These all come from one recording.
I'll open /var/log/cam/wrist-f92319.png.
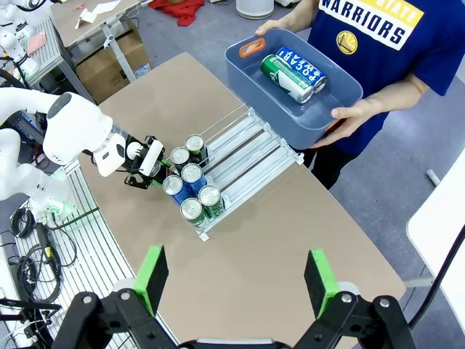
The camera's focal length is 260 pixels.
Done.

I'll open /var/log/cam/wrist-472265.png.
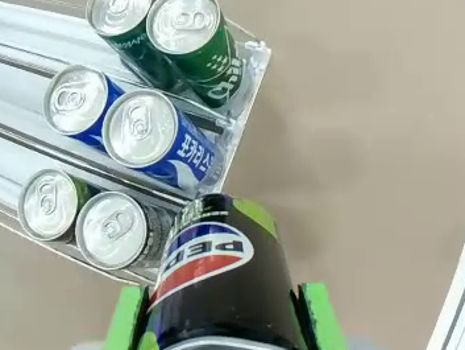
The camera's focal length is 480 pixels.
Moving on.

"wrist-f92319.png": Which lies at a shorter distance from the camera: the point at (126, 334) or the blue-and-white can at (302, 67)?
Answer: blue-and-white can at (302, 67)
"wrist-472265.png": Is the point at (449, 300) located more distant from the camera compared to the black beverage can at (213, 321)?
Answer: Yes
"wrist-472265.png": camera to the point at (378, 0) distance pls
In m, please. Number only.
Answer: 0.43
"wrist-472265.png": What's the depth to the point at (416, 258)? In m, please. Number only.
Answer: 0.38
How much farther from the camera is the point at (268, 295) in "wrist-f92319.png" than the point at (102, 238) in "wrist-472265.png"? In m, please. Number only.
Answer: 0.34
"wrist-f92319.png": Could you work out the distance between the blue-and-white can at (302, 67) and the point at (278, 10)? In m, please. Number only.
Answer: 2.42
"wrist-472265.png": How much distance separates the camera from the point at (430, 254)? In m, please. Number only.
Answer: 0.38
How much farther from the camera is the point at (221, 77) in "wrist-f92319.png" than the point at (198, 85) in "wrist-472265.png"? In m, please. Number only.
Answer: 1.68
